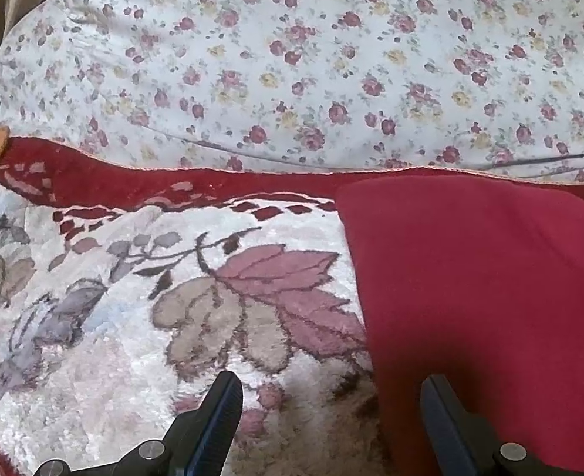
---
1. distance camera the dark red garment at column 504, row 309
137 millimeters
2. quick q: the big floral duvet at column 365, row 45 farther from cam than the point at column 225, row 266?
Yes
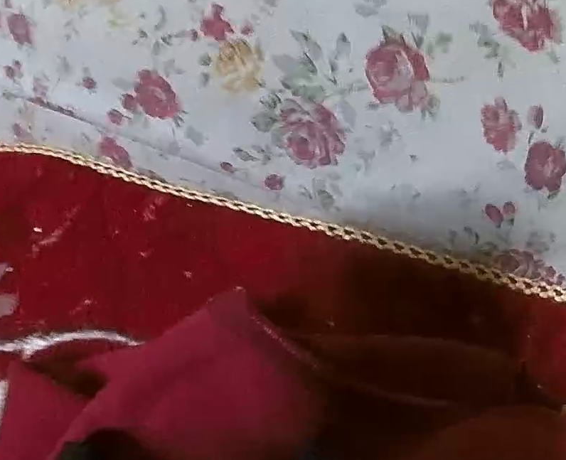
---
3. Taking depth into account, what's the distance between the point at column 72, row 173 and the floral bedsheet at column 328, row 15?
163 millimeters
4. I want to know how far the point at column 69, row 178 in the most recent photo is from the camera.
227 millimeters
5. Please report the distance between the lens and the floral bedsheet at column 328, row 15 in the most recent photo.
159 millimeters
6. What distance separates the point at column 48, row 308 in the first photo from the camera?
262 millimeters
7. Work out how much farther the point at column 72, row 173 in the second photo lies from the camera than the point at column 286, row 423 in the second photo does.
123 millimeters
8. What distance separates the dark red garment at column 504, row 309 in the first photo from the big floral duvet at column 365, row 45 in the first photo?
424 millimeters
